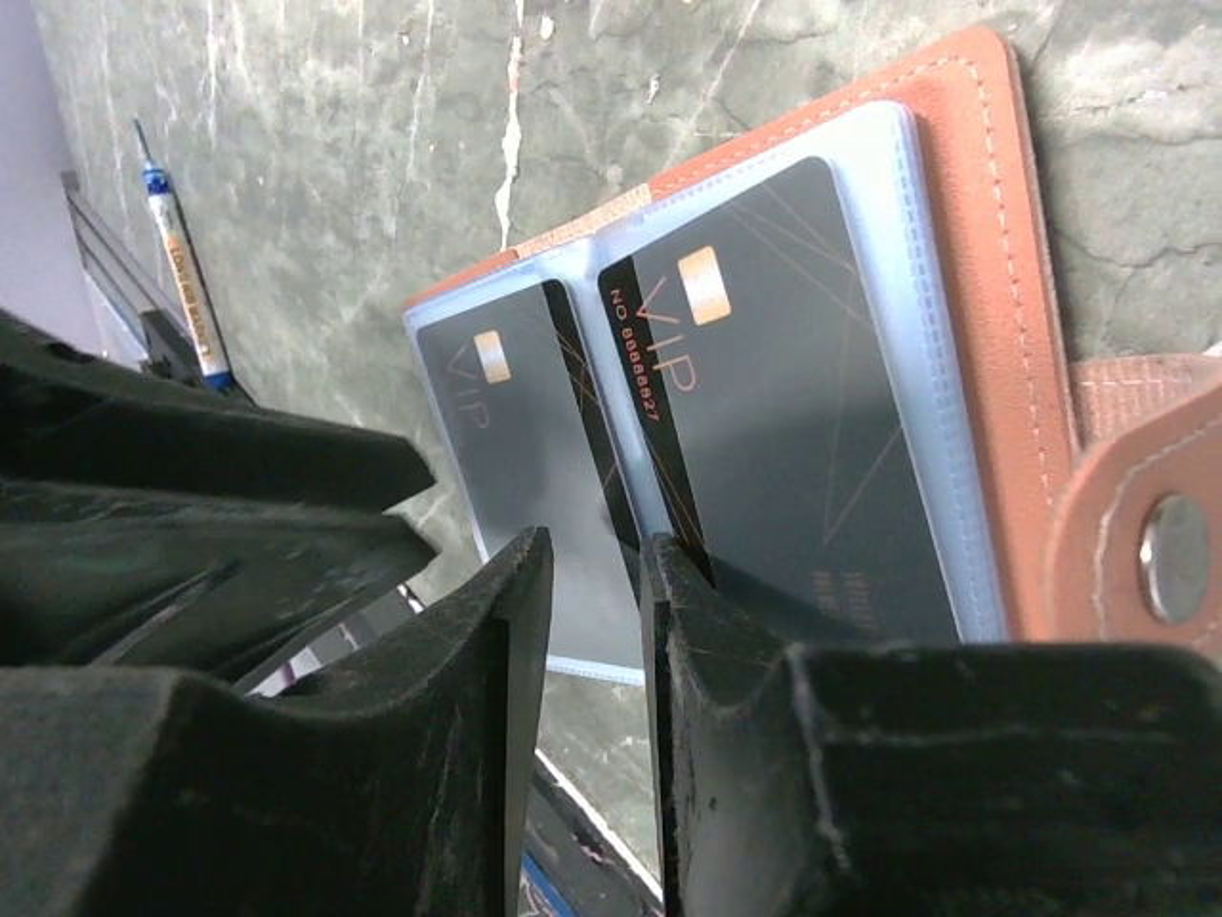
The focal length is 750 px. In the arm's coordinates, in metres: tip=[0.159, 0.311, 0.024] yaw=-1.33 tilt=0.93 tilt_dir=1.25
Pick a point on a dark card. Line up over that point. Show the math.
Dark card: pixel (739, 314)
Spot straight below the gripper: (626, 530)
Error right in the picture ≈ 0.026 m
Error up in the picture ≈ 0.049 m
Picture right, in the arm's axes = (cos(yaw), sin(yaw)) = (cos(-1.33), sin(-1.33)) = (0.238, -0.971)
Picture up, in the arm's axes = (-sin(yaw), cos(yaw)) = (0.971, 0.238)
Move = error right × picture right + error up × picture up = 0.026 × (0.238, -0.971) + 0.049 × (0.971, 0.238) = (0.054, -0.014) m
New position = tip + move = (0.159, 0.311) + (0.054, -0.014) = (0.213, 0.297) m
Distance to move = √(0.054² + (-0.014)²) = 0.056 m
Lined up to begin with (within 0.02 m)? 0.056 ≥ 0.02, so no
